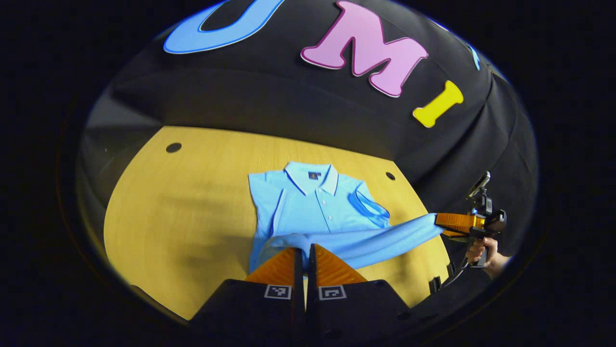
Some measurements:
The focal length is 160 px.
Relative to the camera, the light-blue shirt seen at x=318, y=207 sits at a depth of 38cm.
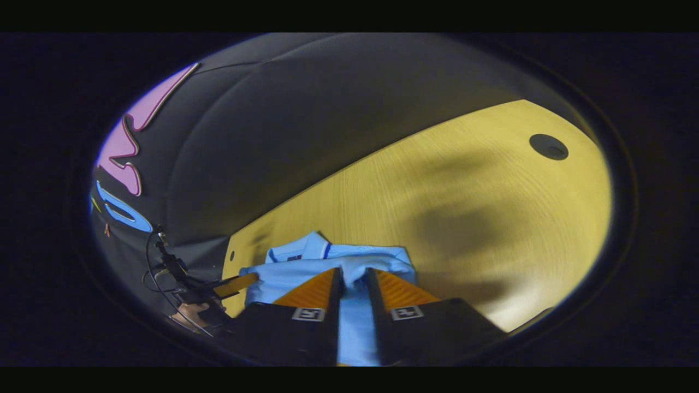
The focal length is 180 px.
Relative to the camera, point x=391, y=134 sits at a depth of 26cm.
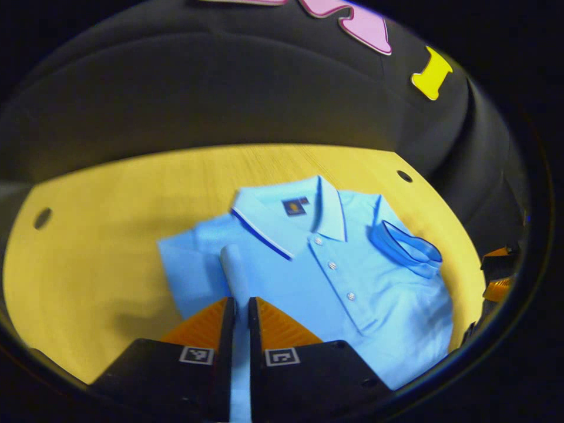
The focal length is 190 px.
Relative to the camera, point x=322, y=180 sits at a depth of 32cm.
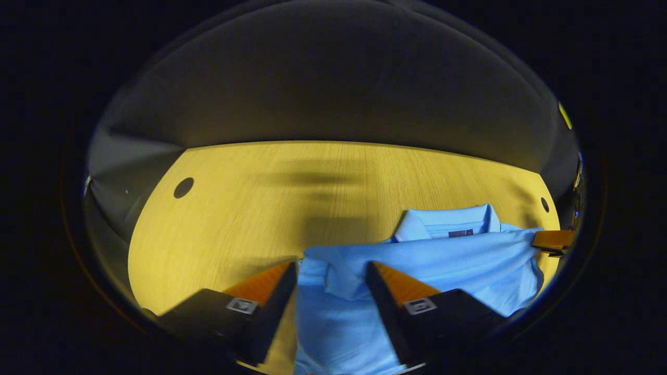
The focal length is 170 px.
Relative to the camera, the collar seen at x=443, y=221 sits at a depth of 17cm.
